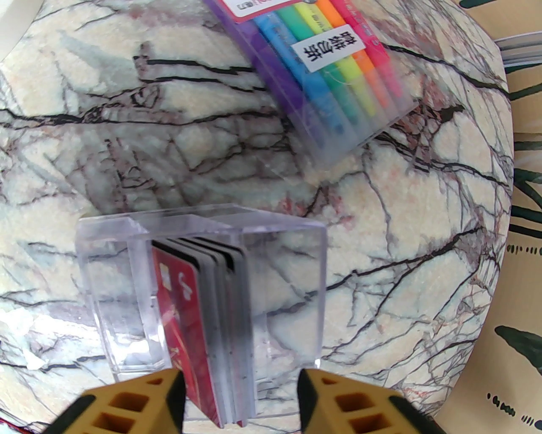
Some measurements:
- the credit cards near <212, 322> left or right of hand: Left
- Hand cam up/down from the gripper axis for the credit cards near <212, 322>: Up
